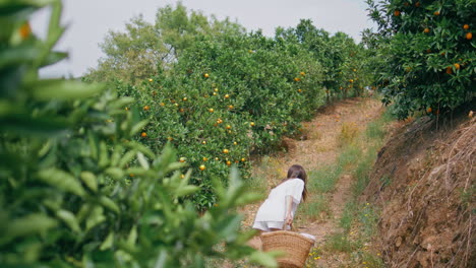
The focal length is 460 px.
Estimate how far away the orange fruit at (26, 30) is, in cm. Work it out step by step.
Endpoints: (25, 22), (25, 39)
Physical size ≈ 4.3 cm
Size in pixels = 39 − 22 = 17 px
Distance from the camera = focal length × physical size / size in pixels = 460 × 4.3 / 17 = 116.4 cm
